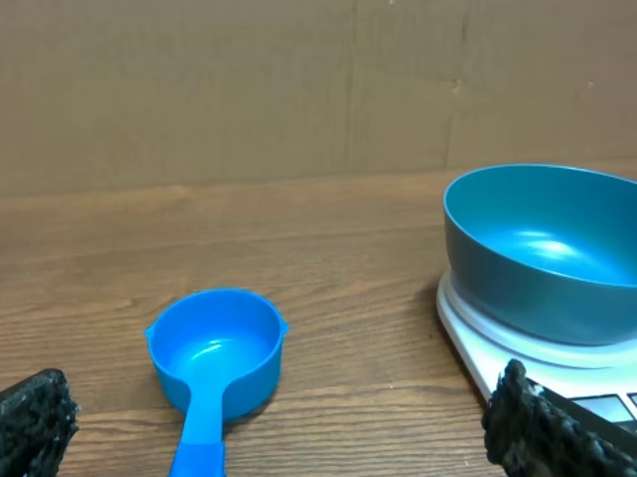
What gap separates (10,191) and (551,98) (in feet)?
2.49

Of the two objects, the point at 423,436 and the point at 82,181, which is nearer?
the point at 423,436

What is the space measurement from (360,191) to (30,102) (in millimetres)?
429

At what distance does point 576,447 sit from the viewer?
74mm

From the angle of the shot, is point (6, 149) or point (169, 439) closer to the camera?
point (169, 439)

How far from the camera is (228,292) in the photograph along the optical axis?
0.32m

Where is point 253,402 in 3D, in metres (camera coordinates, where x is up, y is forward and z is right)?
(-0.102, 0.273, -0.041)

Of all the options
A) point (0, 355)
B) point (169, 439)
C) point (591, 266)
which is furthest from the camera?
point (591, 266)

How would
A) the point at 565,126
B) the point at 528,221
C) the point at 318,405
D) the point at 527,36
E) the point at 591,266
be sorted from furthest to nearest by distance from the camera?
the point at 565,126 > the point at 527,36 > the point at 528,221 > the point at 591,266 > the point at 318,405

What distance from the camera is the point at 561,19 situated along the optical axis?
23.20 inches

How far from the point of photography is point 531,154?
2.222 feet

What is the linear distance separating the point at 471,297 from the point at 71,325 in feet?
1.03

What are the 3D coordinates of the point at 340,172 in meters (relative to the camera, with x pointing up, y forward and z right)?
(0.095, 0.638, 0.030)

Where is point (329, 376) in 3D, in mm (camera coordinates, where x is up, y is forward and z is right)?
(-98, 316, 7)

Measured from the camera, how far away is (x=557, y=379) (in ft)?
0.95

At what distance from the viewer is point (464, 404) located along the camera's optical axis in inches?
11.75

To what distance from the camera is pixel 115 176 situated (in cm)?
58.3

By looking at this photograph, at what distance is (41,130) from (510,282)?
563 mm

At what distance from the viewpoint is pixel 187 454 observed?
0.21 m

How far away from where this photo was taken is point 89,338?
34.2 cm

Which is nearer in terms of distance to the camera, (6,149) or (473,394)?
(473,394)

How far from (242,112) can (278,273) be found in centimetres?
25.6

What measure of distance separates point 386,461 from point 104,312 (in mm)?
257
